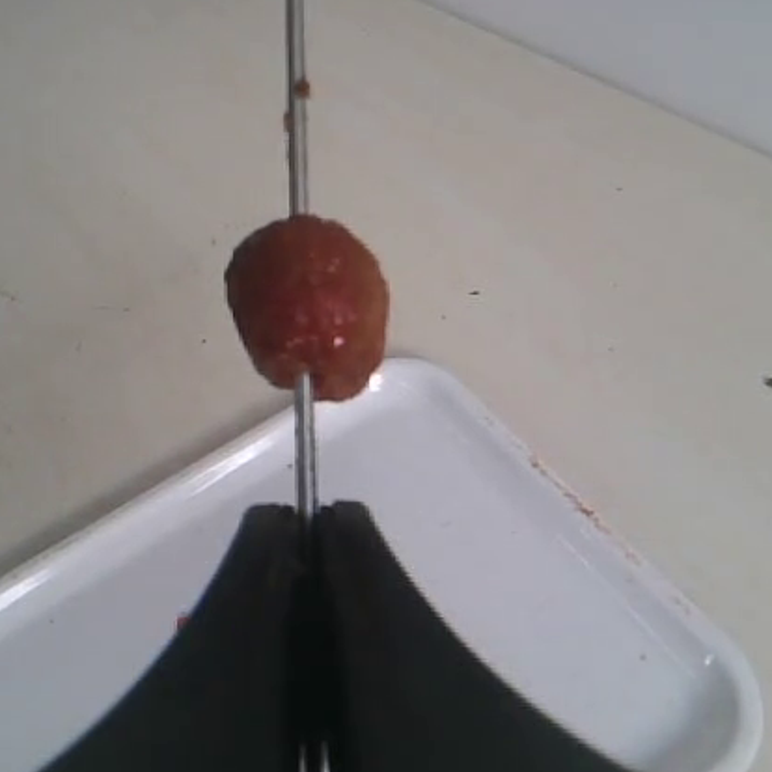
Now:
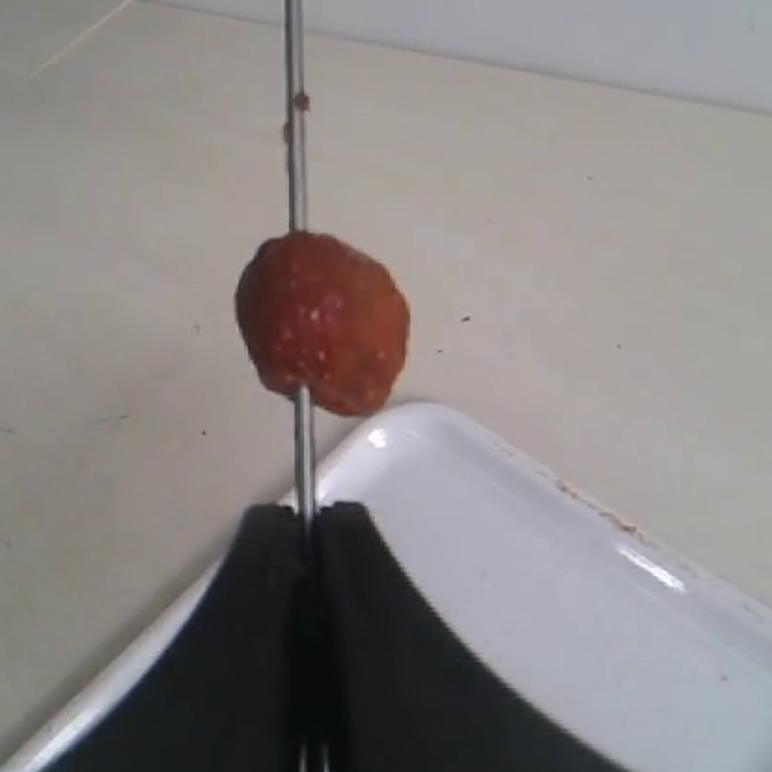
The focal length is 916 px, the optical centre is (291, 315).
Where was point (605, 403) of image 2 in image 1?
[587, 398]
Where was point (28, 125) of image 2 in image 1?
[71, 2]
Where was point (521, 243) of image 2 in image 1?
[539, 234]
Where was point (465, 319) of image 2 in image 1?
[473, 293]
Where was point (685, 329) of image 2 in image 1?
[674, 347]
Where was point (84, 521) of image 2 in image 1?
[73, 397]
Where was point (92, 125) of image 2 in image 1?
[137, 18]
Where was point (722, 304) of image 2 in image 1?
[713, 333]
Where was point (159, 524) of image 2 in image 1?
[146, 416]
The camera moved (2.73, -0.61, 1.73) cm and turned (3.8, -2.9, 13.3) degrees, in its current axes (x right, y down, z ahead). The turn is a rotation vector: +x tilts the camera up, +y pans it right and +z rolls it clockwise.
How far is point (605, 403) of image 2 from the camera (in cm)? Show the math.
In image 1: (587, 398)
Lens distortion: small
With the camera's turn undone = (587, 398) rotated by (-3.8, 2.9, -13.3) degrees = (659, 383)
Shift in x = 659 - 605 = 54 px
Pixels from centre = 659 - 291 = 368 px
Depth = (focal length × move right - pixels from centre × move ahead) / shift = (916 × 2.73 - 368 × 1.73) / 54 = (2500.68 - 636.64) / 54 = 1864.04 / 54 = 34.5 cm
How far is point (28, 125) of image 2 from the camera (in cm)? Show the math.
In image 1: (71, 2)
Lens distortion: small
With the camera's turn undone = (71, 2) rotated by (-3.8, 2.9, -13.3) degrees = (66, 123)
Shift in x = 66 - 28 = 38 px
Pixels from centre = 66 - 291 = -225 px
Depth = (focal length × move right - pixels from centre × move ahead) / shift = (916 × 2.73 - (-225) × 1.73) / 38 = (2500.68 - (-389.25)) / 38 = 2889.93 / 38 = 76.1 cm
